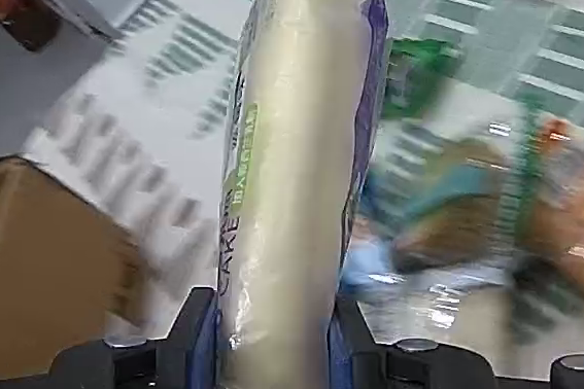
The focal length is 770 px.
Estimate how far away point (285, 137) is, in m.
0.139
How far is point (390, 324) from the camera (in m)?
0.269
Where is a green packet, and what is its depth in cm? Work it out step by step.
Pixel: (416, 69)
Edges: (416, 117), (424, 39)
Apparent size = √((424 - 416)² + (117 - 39)²) = 78 px
Physical size ≈ 3.7 cm
Distance = focal length × physical size / apparent size = 770 × 3.7 / 78 = 36.5 cm
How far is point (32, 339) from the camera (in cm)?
33.1
